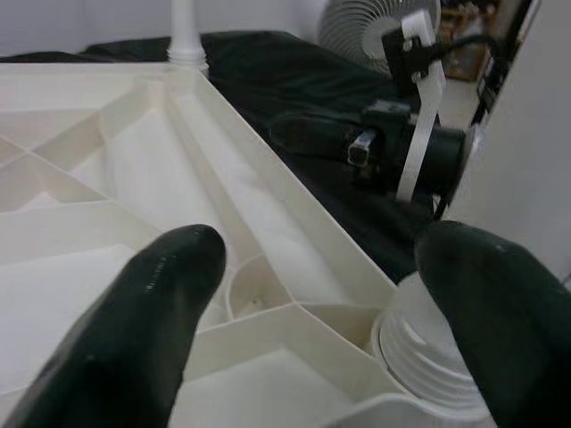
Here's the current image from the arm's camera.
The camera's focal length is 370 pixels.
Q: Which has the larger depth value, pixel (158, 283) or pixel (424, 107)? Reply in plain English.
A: In terms of distance to the camera, between pixel (158, 283) and pixel (424, 107) the larger belongs to pixel (424, 107).
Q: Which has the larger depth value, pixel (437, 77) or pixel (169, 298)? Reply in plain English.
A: In terms of distance to the camera, between pixel (437, 77) and pixel (169, 298) the larger belongs to pixel (437, 77).
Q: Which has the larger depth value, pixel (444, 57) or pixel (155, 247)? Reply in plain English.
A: In terms of distance to the camera, between pixel (444, 57) and pixel (155, 247) the larger belongs to pixel (444, 57).
